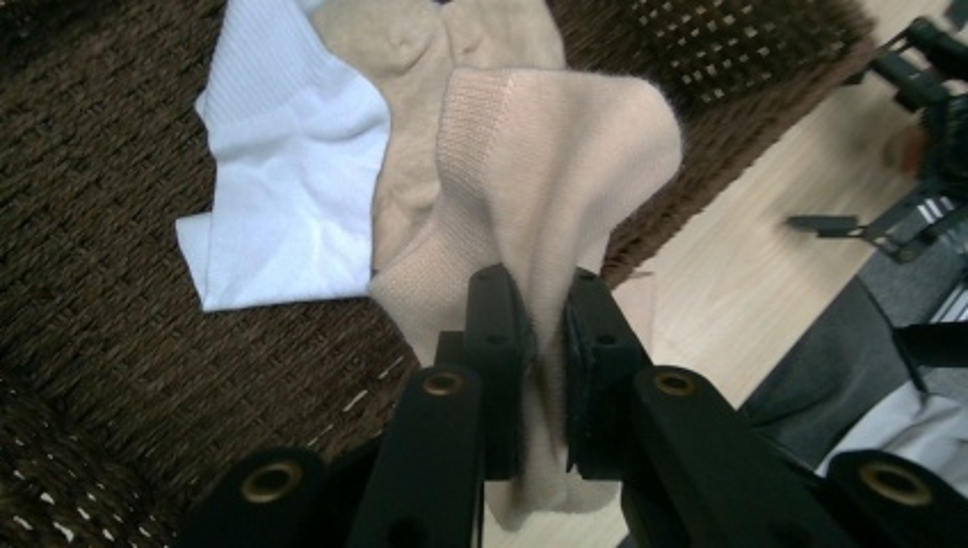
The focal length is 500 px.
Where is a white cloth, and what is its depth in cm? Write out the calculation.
Pixel: (293, 113)
Opposite edges: (211, 149), (376, 169)
Size in pixels = sqrt((376 - 211)^2 + (169 - 149)^2) = 166 px
Physical size ≈ 7.9 cm
Depth = focal length * physical size / size in pixels = 500 * 7.9 / 166 = 23.8 cm
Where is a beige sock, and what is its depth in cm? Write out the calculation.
Pixel: (503, 30)
Opposite edges: (448, 34), (558, 34)
Size in pixels = 558 - 448 = 110 px
Physical size ≈ 5.7 cm
Depth = focal length * physical size / size in pixels = 500 * 5.7 / 110 = 25.9 cm
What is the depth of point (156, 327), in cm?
24.8
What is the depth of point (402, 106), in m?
0.26
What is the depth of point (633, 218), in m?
0.22
